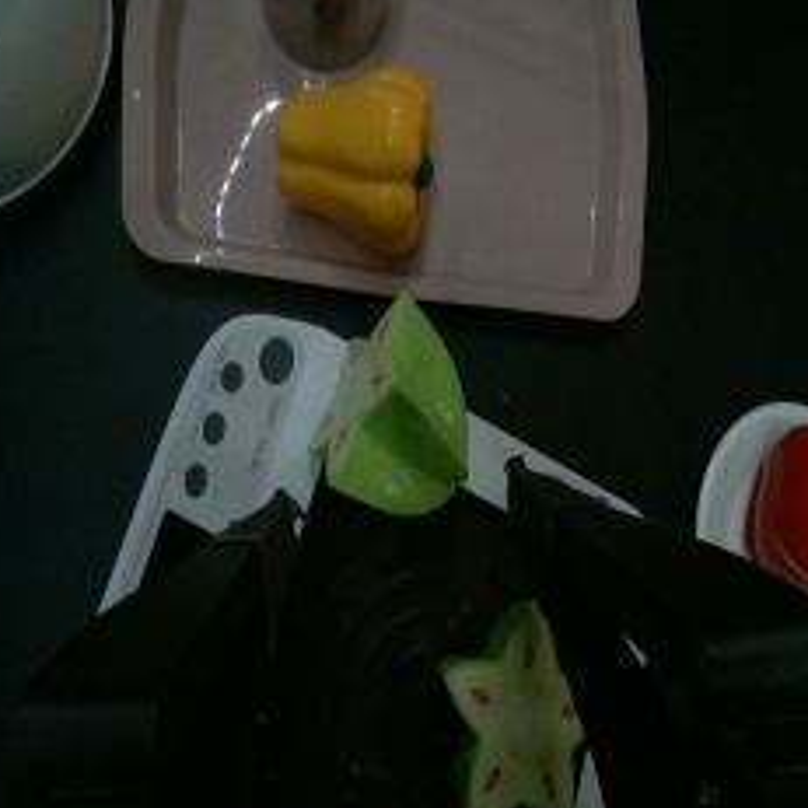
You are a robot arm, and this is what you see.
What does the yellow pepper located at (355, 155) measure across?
58 millimeters.
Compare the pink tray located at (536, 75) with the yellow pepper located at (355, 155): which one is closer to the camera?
The yellow pepper.
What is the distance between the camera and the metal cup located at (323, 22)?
227 millimeters.
